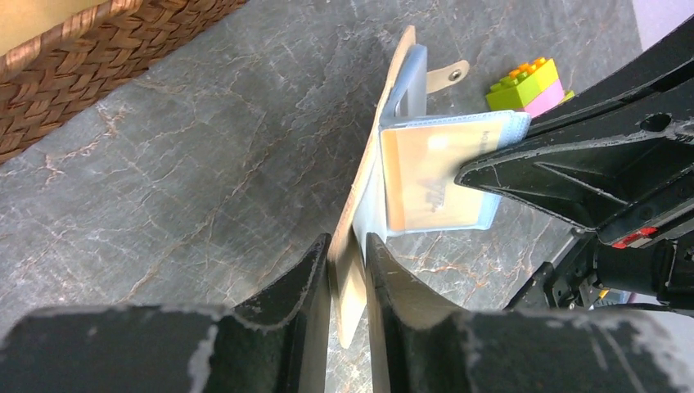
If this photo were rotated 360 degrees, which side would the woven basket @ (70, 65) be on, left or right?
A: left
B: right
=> A
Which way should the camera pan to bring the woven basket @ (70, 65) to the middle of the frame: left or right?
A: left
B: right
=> A
